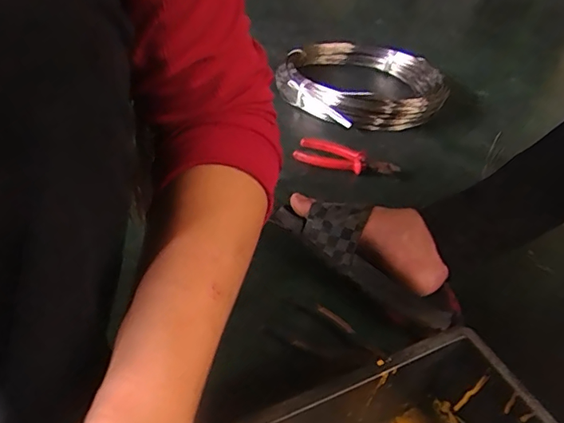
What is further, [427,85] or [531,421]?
[427,85]

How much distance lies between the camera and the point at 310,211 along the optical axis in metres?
0.656

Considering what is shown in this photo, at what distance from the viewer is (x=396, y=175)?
88.7 centimetres

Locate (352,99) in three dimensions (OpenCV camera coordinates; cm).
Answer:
(14.2, -22.7, 99.8)

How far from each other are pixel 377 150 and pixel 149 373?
1.004 meters

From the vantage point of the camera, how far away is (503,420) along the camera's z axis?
0.436 meters

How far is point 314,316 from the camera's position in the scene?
611 mm

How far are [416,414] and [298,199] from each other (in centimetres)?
29.8

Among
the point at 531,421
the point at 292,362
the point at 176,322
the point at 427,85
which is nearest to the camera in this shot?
the point at 176,322

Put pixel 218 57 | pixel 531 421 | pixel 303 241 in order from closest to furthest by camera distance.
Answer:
pixel 218 57
pixel 531 421
pixel 303 241

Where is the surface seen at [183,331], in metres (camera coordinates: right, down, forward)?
(-0.037, 0.045, 0.184)

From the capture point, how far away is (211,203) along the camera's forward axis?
0.232m

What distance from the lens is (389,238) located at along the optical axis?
625 mm

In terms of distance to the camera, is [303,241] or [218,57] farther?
[303,241]

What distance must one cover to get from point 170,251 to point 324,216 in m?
0.468

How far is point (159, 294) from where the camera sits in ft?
0.639

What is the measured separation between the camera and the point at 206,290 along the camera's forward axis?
203 millimetres

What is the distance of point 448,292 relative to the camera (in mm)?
672

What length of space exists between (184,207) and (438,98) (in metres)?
1.021

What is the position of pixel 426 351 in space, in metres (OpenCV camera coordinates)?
(0.125, 0.121, 0.428)

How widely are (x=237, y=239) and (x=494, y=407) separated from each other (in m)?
0.339

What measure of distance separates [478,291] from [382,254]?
8.22 inches

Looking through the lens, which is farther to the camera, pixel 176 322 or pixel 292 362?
pixel 292 362
